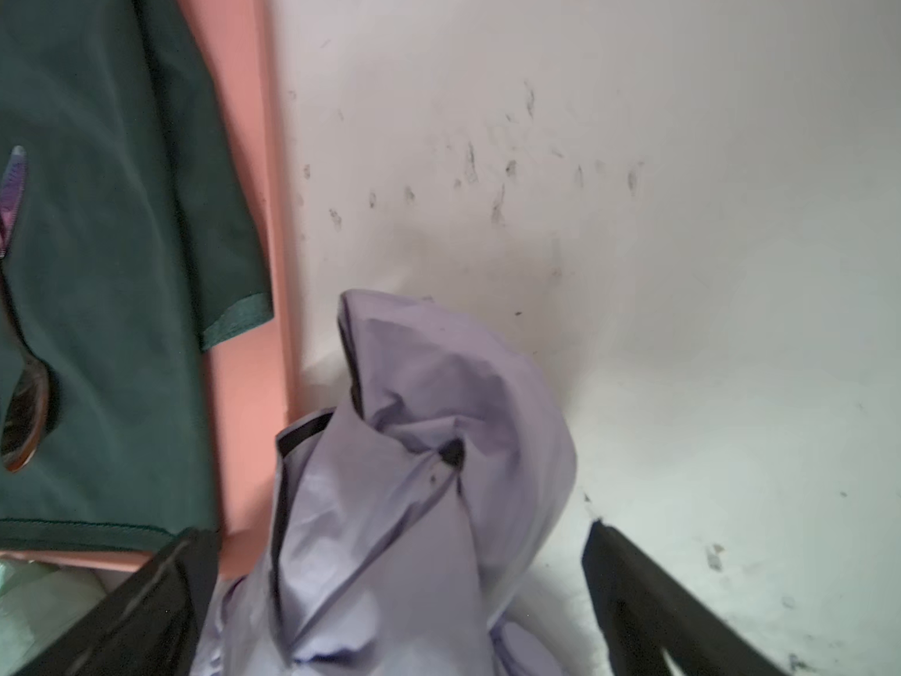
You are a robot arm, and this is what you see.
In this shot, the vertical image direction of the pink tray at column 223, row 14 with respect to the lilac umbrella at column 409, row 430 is up.
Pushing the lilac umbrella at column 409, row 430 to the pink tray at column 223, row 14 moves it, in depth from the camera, farther
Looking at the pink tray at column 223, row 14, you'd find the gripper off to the right in this shot.
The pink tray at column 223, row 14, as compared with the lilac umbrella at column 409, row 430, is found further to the left in the image.
